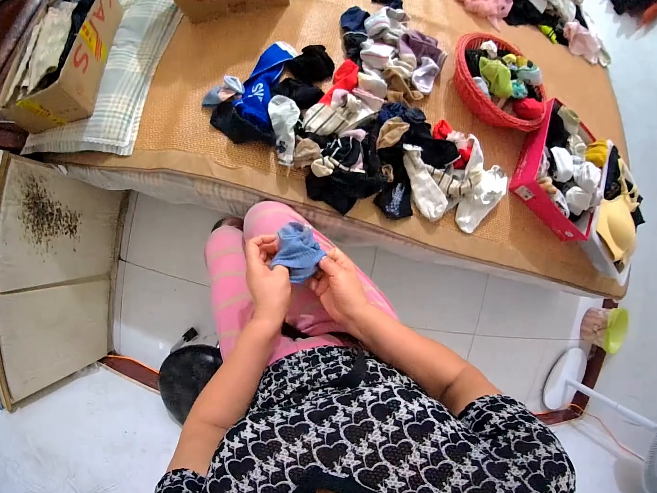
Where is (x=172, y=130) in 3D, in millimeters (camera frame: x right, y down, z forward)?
(-359, -267, 557)

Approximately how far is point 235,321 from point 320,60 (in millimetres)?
596

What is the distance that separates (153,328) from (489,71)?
4.592 ft

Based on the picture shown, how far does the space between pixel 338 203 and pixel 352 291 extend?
213 millimetres

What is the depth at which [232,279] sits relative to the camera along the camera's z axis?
543mm

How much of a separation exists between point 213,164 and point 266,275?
30.6 cm

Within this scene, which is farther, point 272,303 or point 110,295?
point 110,295

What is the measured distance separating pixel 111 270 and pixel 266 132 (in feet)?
2.98

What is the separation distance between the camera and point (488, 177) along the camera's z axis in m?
0.57

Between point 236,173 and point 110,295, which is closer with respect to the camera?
point 236,173

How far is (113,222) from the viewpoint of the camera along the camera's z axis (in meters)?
0.87

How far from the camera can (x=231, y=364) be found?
365mm

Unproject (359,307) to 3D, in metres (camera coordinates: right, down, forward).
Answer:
(0.045, 0.087, 0.406)

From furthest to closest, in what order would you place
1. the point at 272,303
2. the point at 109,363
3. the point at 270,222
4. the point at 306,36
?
the point at 109,363 → the point at 306,36 → the point at 270,222 → the point at 272,303

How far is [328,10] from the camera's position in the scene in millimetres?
597

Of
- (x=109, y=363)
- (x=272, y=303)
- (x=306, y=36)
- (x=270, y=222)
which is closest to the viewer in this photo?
(x=272, y=303)

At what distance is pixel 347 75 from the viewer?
55.7 centimetres

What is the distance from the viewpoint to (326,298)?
442mm

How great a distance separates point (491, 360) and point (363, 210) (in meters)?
0.82

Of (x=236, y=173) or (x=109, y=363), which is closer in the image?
(x=236, y=173)

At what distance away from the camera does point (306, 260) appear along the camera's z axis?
0.43 metres

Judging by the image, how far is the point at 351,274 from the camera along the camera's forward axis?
426 mm

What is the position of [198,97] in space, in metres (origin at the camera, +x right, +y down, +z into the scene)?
(-0.307, -0.354, 0.570)
